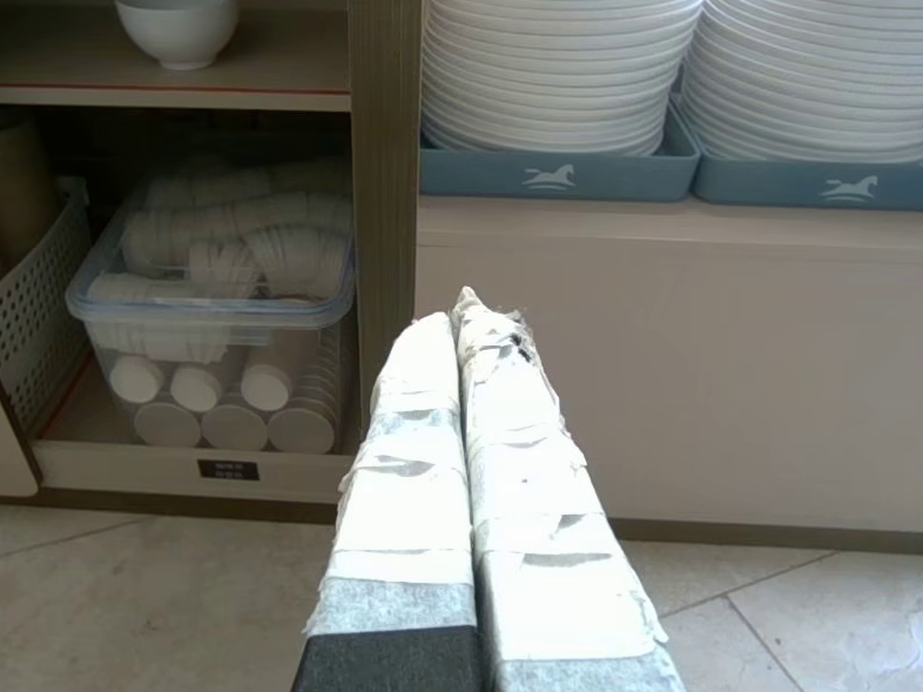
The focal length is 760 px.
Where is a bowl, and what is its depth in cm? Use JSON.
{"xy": [184, 39], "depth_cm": 70.6}
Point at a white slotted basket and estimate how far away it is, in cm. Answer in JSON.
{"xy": [33, 336], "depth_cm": 93.9}
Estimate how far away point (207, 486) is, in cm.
90.5
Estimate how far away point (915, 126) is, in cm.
65.6
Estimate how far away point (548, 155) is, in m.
0.683
